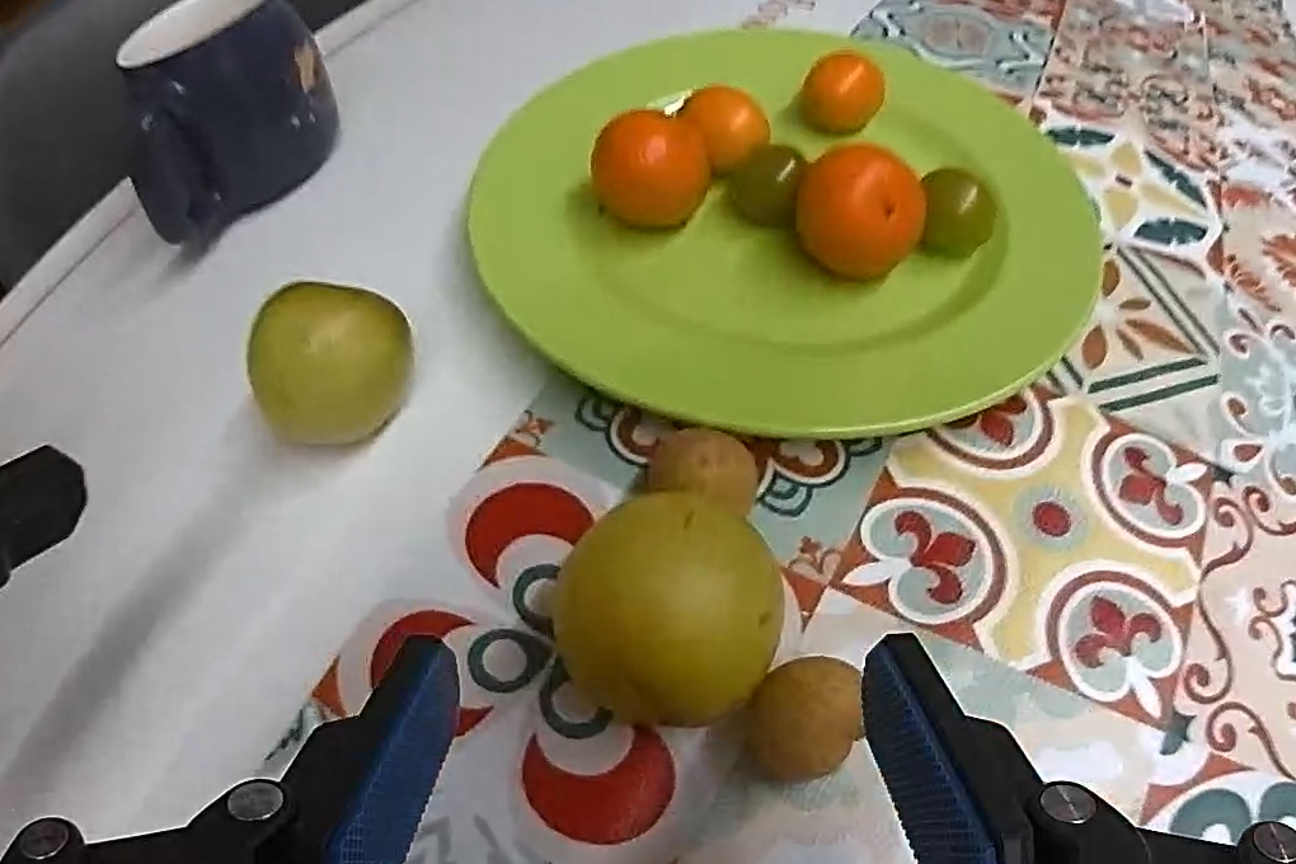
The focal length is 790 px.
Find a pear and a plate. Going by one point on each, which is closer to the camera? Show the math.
Pear: pixel (670, 606), depth: about 14.4 cm
Plate: pixel (775, 361), depth: about 21.4 cm
Compare the depths: 14.4 < 21.4
Closer: pear
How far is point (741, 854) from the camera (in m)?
0.15
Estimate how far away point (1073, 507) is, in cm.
19.7
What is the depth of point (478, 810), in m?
0.16
